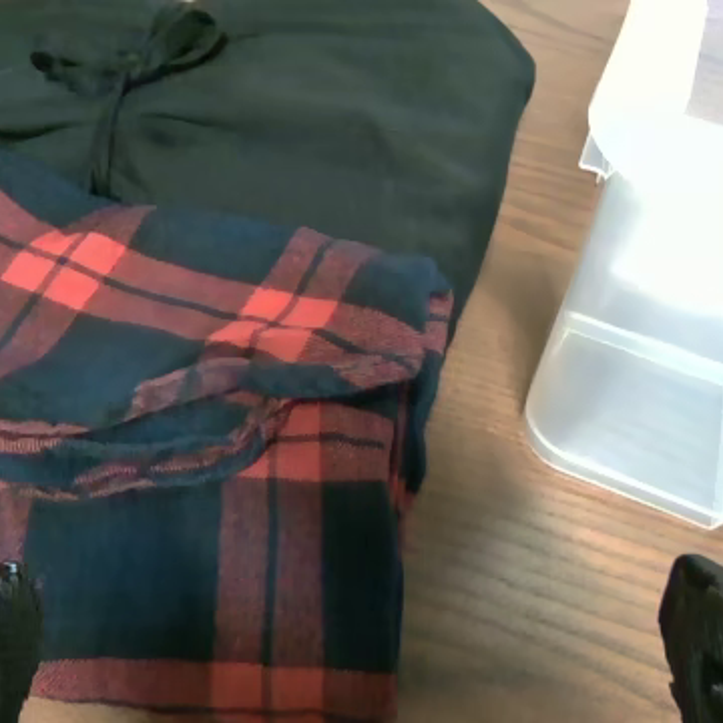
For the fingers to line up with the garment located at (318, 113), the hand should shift 0.8 cm to the left.
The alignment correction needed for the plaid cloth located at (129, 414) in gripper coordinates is 6.0 cm to the left and 2.5 cm down.
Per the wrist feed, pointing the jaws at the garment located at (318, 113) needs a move up.
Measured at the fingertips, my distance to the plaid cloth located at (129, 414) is 11.3 cm.
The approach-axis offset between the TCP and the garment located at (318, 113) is 21.8 cm.
